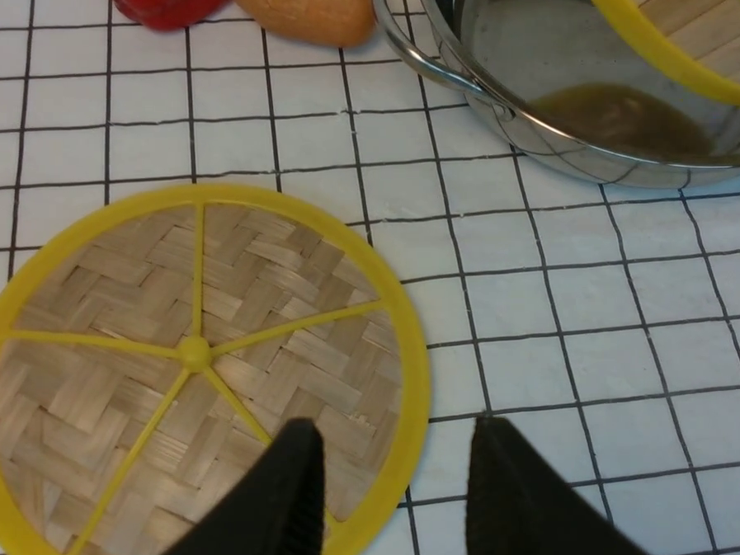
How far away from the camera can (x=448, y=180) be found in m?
0.437

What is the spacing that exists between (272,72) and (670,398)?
0.977 ft

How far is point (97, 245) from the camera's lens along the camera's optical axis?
0.379m

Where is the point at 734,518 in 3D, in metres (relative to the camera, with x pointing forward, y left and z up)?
(0.358, -0.176, -0.117)

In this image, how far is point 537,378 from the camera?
384 mm

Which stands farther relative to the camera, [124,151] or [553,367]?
[124,151]

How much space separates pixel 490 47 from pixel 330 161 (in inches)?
5.26

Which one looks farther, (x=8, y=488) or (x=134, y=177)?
(x=134, y=177)

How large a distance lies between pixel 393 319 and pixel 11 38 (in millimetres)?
298

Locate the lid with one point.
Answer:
[181,350]

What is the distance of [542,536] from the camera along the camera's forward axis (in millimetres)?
81

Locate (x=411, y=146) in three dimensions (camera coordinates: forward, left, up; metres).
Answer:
(0.446, -0.025, 0.079)

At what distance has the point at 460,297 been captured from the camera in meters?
0.402

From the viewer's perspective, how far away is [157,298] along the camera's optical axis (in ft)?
1.174

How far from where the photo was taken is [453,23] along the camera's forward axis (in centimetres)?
44.6

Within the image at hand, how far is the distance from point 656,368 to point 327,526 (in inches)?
7.54

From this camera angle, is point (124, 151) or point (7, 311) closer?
point (7, 311)

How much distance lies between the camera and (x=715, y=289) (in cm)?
41.6
